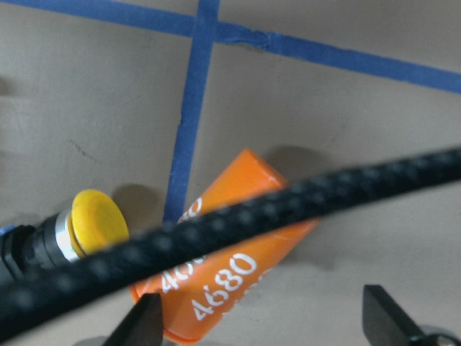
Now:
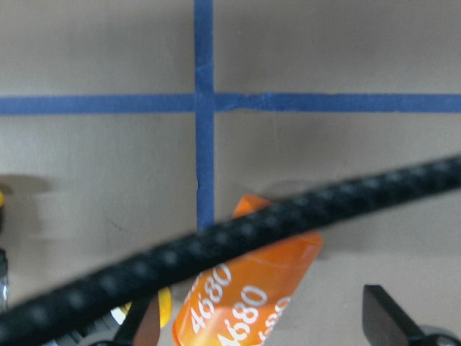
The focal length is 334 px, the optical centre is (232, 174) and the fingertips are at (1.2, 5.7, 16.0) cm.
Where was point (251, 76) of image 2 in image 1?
[260, 10]
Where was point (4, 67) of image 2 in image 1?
out of view
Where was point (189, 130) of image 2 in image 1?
[182, 57]
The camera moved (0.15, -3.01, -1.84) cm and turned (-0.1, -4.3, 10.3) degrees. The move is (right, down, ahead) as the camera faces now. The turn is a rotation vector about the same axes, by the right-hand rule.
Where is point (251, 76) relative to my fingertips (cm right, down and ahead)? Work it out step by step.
Same point in image 1: (260, 10)
Lens distortion: small
Without the rotation = (260, 10) rotated by (0.1, 4.3, -10.3) degrees = (255, 4)
Parallax in y = 4 - 76 = -72 px
Pixels from centre = 4 - 174 = -170 px
Depth = (focal length * move down - pixels from centre * move ahead) / parallax = (334 * (-3.01) - (-170) * (-1.84)) / (-72) = (-1005.34 - 312.8) / (-72) = -1318.14 / (-72) = 18.3 cm
Right of the camera = (x - centre x) * depth / focal length = (251 - 232) * 18.3 / 334 = 1.0 cm
Down from the camera = (y - centre y) * depth / focal length = (76 - 174) * 18.3 / 334 = -5.4 cm
From the fingertips = (right, down, depth) - fingertips = (1.0, -5.4, 18.3) - (1.2, 5.7, 16.0) = (-0.2, -11.1, 2.3) cm
Between the fingers? no
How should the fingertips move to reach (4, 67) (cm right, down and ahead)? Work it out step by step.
Same point in image 1: out of view, so can't triangulate
Estimated depth: about 18.2 cm
Right of the camera = (x - centre x) * depth / focal length = (4 - 232) * 18.2 / 334 = -12.4 cm
Down from the camera = (y - centre y) * depth / focal length = (67 - 174) * 18.2 / 334 = -5.8 cm
From the fingertips = (right, down, depth) - fingertips = (-12.4, -5.8, 18.2) - (1.2, 5.7, 16.0) = (-13.6, -11.5, 2.2) cm
Between the fingers? no
